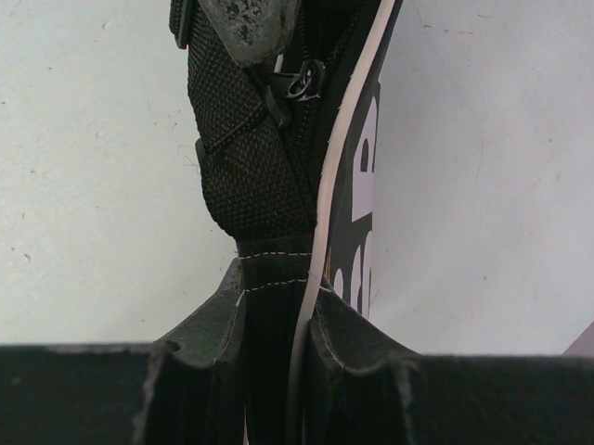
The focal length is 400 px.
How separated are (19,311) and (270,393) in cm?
21.9

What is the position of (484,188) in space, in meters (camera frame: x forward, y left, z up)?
(0.368, -0.170, 0.031)

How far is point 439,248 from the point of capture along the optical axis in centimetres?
35.6

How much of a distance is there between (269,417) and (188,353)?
0.122ft

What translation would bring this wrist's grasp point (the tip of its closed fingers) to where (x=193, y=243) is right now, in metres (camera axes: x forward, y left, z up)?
(0.125, 0.065, 0.003)

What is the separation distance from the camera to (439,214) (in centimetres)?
35.2

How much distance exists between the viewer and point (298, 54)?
94 mm

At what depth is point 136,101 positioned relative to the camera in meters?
0.25

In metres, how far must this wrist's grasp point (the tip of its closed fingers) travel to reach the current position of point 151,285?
0.15

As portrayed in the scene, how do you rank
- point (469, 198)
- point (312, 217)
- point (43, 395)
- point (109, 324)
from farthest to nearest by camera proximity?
point (469, 198), point (109, 324), point (312, 217), point (43, 395)

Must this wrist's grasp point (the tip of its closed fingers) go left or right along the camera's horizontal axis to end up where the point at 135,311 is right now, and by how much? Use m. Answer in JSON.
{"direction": "left", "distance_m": 0.101}

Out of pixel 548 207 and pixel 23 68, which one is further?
pixel 548 207

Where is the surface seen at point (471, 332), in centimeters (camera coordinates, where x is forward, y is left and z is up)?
(38.0, -16.3, -10.3)

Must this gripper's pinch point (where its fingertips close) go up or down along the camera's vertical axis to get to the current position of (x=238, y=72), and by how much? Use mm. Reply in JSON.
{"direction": "up", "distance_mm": 51}

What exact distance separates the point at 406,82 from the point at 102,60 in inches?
8.90

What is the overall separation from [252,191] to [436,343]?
0.33m

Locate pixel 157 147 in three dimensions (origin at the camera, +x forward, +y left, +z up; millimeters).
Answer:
(259, 92, 49)

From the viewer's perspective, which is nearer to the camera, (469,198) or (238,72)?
(238,72)

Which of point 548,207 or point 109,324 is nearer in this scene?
point 109,324

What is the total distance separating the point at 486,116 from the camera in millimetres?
360

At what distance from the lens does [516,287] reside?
0.40m

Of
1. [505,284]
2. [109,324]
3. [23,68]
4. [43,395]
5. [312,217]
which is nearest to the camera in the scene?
[43,395]

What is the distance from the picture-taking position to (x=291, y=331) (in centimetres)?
9.2

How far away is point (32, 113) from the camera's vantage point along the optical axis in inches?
9.07

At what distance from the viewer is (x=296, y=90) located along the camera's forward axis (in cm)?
9.3

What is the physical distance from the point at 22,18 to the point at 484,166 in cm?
36.3

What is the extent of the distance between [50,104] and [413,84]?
264 millimetres
